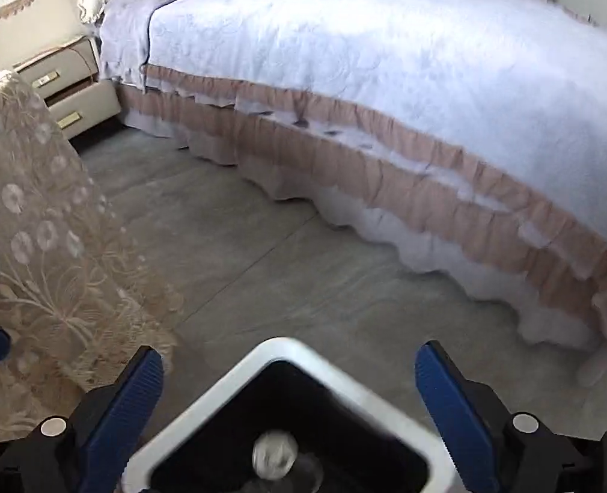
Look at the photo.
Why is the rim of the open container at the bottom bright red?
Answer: It's white, not red.
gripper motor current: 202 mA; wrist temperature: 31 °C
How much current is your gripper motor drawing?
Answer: My gripper motor is drawing 202 mA.
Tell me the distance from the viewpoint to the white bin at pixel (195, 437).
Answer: 274mm
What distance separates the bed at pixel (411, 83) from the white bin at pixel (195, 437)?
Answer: 521mm
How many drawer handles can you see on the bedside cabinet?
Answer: I can see two drawer handles.
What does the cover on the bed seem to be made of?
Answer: It seems to be made of soft fabric.
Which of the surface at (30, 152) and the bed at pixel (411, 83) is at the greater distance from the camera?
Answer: the bed at pixel (411, 83)
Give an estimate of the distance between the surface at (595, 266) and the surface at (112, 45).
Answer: 1413mm
